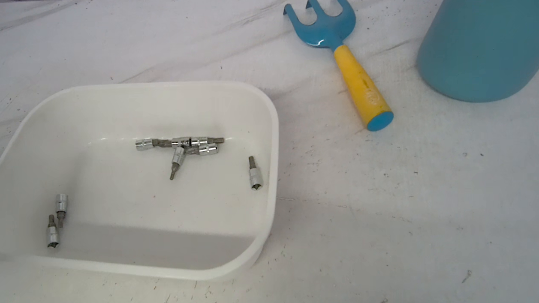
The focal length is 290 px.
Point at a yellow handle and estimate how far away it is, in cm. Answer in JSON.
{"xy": [371, 105], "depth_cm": 27.4}
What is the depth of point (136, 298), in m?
0.249
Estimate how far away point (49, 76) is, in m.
0.414
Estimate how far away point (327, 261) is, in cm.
23.9
